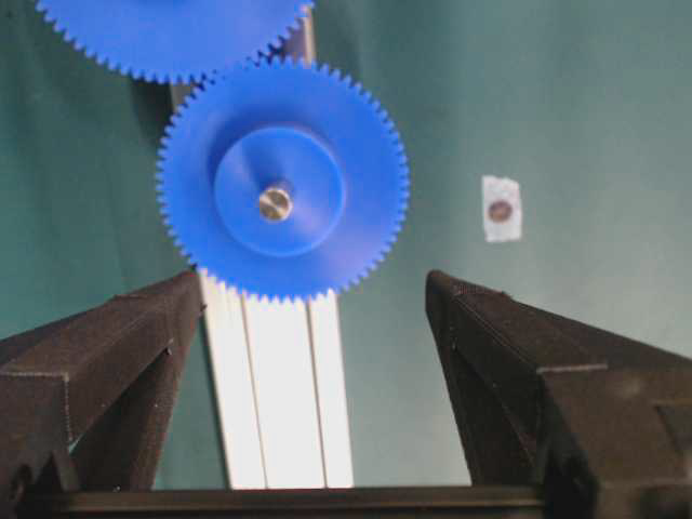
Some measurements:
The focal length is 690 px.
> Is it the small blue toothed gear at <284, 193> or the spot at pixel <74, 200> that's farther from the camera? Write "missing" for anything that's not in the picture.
the spot at pixel <74, 200>
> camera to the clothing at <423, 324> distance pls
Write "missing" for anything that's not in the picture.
missing
